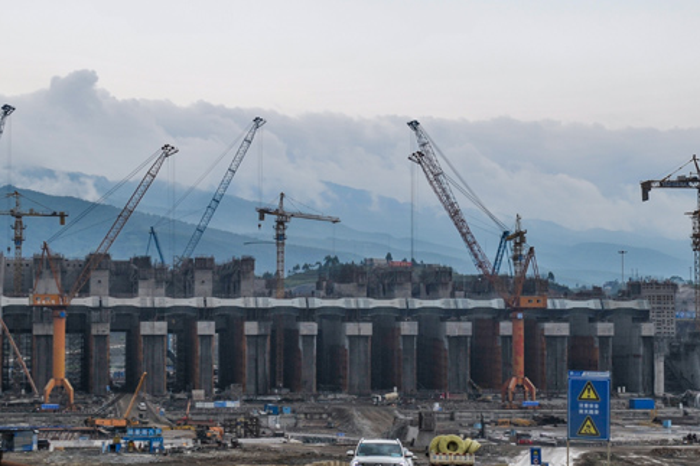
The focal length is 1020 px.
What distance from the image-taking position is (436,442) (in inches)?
1618

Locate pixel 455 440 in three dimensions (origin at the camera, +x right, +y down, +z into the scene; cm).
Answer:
(419, 831, 4091)

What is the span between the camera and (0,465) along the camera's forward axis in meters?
24.4

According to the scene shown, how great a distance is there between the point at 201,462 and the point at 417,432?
1653 centimetres

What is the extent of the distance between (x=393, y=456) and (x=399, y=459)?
0.30 m

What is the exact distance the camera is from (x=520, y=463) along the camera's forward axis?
6966cm

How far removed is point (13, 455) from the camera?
71130 millimetres

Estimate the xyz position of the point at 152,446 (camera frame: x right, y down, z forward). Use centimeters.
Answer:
(-1503, 1628, 7642)

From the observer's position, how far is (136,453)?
7368cm

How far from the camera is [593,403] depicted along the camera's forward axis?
65.2ft

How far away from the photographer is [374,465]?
3177 centimetres

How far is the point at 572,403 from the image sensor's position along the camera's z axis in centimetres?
2002

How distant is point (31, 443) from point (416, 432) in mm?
29040

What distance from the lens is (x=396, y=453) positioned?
32600 millimetres

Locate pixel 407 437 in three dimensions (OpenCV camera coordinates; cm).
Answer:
(425, 1519, 7561)
